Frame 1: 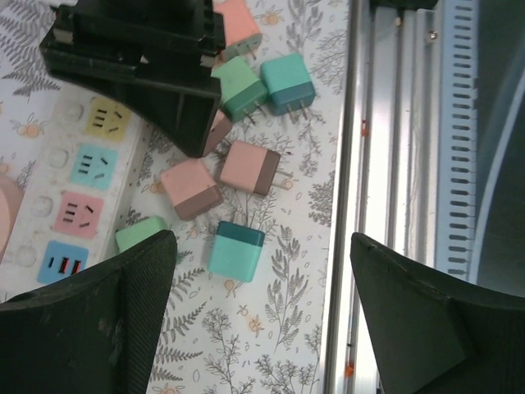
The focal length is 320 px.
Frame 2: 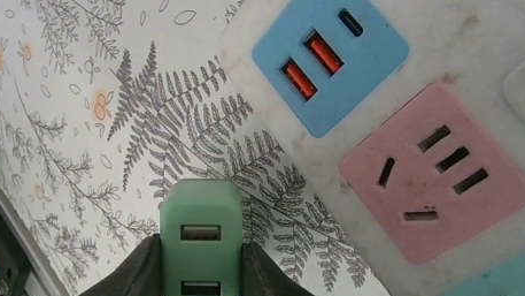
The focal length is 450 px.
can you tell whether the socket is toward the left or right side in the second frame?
right
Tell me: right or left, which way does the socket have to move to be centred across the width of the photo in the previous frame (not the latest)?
right
